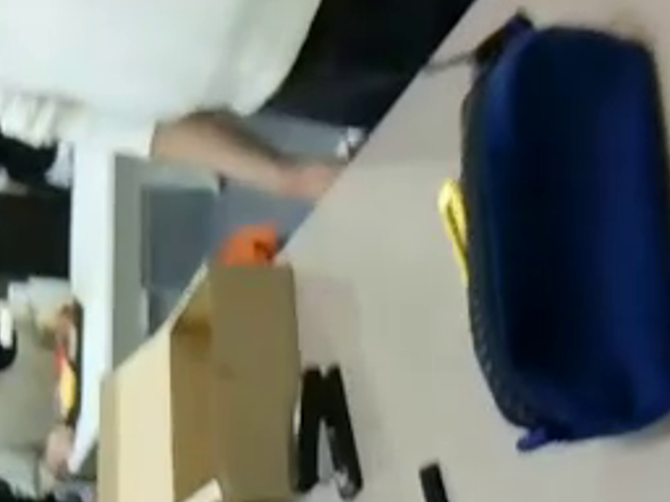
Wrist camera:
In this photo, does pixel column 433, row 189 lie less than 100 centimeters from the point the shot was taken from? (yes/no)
yes
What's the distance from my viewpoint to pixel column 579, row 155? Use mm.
460
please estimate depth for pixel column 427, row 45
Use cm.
83.0
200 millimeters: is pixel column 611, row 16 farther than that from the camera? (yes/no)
yes
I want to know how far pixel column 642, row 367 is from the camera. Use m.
0.431
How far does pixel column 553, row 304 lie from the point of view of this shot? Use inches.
17.4
